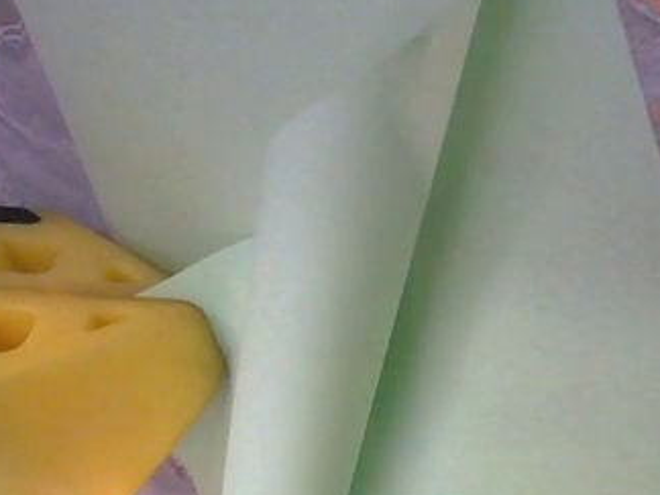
> The sheet @ 530,296 is how far from the camera?
[A] 7.9 cm
[B] 14.9 cm
[C] 53.4 cm
[D] 28.2 cm
A
> Estimate depth: the surface at 72,406.
[A] 10.5 cm
[B] 6.6 cm
A
> Between the surface at 656,170 and the surface at 337,381, which is nearer the lens?
[A] the surface at 656,170
[B] the surface at 337,381
A
